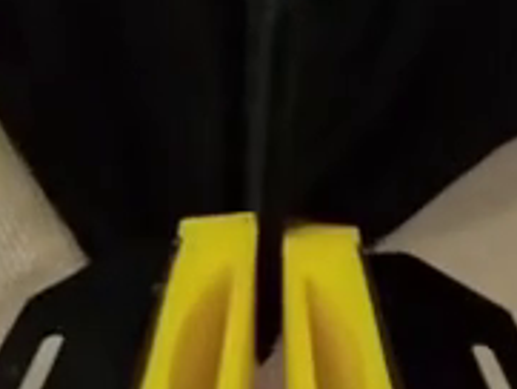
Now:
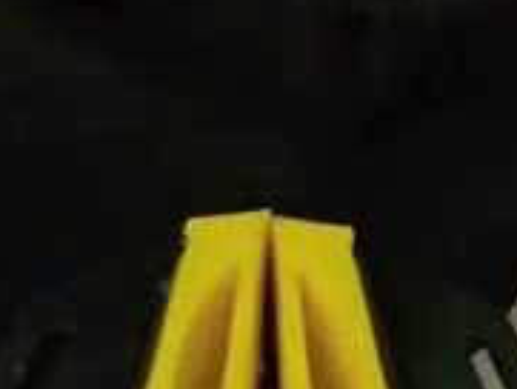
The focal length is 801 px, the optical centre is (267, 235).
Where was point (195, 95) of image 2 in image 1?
out of view
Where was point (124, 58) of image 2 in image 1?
out of view
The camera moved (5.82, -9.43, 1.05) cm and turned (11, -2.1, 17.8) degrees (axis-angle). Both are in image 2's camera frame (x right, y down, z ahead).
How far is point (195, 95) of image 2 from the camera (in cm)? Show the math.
In image 1: out of view, so can't triangulate
Depth ≈ 22.3 cm
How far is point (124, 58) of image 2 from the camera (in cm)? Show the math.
In image 1: out of view, so can't triangulate
Depth ≈ 21.8 cm
